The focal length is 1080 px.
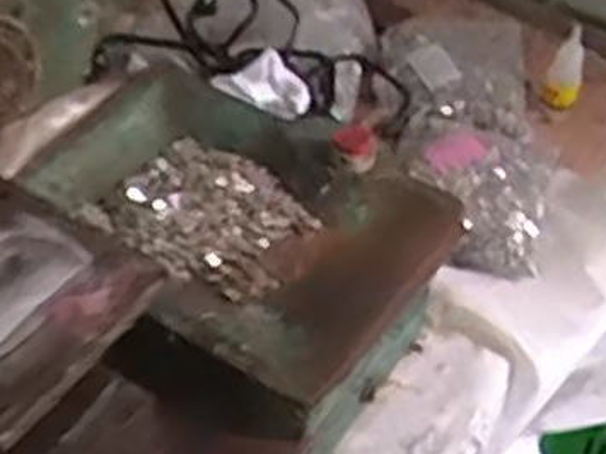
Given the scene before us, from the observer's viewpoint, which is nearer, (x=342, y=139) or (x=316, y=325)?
(x=316, y=325)

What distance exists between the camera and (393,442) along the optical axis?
565 mm

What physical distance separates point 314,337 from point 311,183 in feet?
0.41

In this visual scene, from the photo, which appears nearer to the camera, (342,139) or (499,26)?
(342,139)

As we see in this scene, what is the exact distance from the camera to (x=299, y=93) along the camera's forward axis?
0.77m

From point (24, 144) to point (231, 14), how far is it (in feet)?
0.96

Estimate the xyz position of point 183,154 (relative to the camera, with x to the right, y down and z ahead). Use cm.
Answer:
(-6.9, -4.2, 62.7)

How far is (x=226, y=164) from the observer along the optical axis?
62.7 cm

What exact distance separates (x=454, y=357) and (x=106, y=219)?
0.22m

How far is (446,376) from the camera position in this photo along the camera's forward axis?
62.1 cm

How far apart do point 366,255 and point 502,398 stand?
0.12 metres

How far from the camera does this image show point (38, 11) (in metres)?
0.55

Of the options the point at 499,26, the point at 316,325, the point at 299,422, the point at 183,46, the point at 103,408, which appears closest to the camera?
the point at 103,408

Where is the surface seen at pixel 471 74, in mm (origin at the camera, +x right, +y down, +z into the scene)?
(149, -134, 943)

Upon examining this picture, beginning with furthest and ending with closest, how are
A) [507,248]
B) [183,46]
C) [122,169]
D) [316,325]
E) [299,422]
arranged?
1. [183,46]
2. [507,248]
3. [122,169]
4. [316,325]
5. [299,422]

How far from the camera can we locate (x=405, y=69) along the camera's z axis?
89.8 cm

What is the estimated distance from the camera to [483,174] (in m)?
0.77

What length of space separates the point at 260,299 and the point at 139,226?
76mm

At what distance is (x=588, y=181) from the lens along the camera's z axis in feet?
2.82

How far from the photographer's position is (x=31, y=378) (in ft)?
1.05

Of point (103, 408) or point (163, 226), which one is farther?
point (163, 226)

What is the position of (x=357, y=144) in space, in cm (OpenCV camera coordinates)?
(3.1, -4.8, 61.9)

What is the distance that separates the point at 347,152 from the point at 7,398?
336 millimetres
